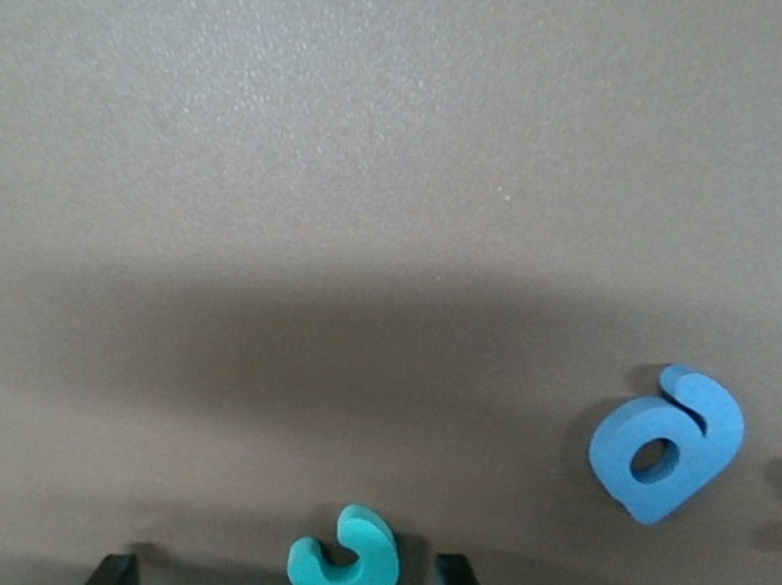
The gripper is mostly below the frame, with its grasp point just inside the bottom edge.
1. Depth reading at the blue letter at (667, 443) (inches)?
5.9 in
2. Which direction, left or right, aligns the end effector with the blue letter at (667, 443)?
Right
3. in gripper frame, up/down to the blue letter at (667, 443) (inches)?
1.5 in up
